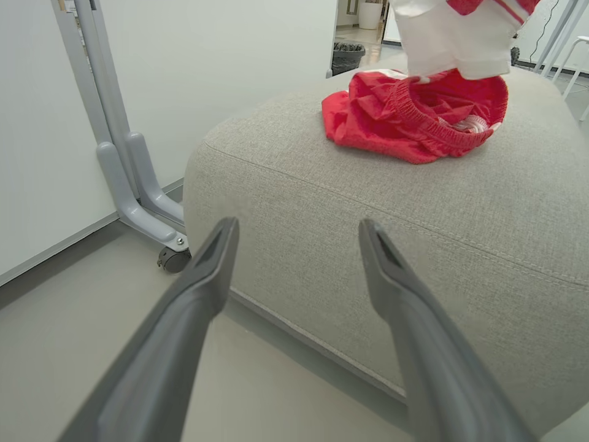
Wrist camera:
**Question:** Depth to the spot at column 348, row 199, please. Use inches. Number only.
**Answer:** 12.3

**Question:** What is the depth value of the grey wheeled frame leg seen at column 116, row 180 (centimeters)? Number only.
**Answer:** 62.3

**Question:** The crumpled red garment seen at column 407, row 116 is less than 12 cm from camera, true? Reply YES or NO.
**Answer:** NO

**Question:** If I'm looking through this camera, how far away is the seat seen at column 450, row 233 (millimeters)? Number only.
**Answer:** 277

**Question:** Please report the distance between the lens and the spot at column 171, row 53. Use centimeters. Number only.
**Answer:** 63.3

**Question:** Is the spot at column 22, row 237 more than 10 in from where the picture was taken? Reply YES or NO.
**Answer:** YES

